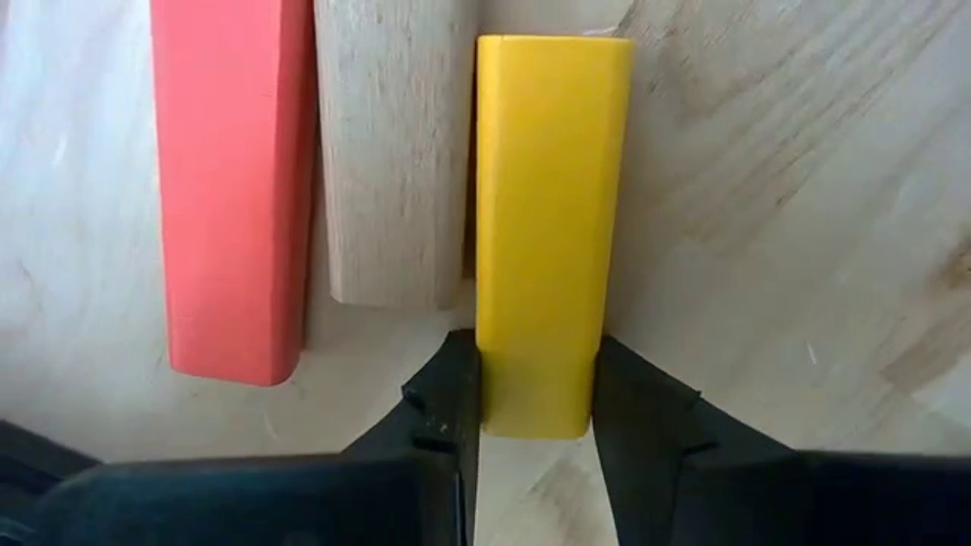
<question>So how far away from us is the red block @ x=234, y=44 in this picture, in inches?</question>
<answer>about 3.0 in</answer>
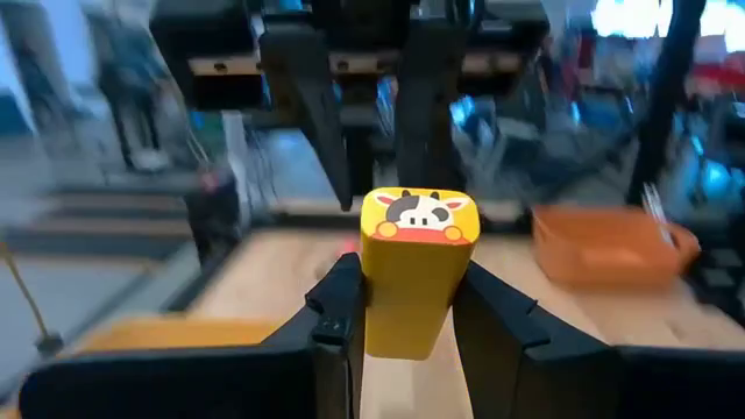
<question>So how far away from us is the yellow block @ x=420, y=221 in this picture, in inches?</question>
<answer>about 3.2 in</answer>
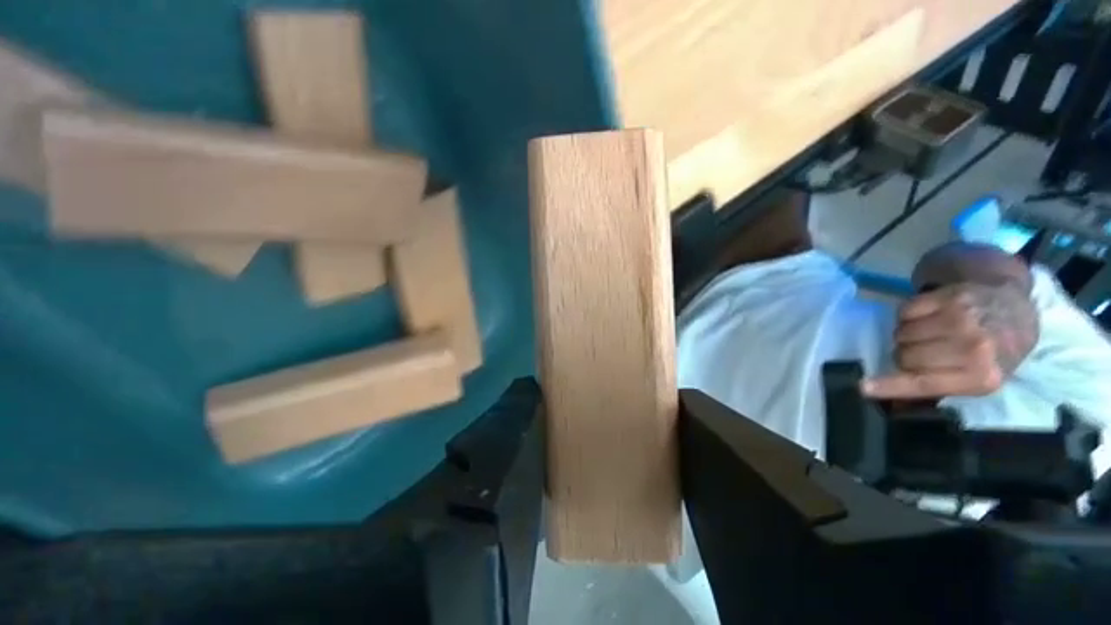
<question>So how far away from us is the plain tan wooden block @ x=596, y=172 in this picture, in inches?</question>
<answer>about 3.7 in</answer>
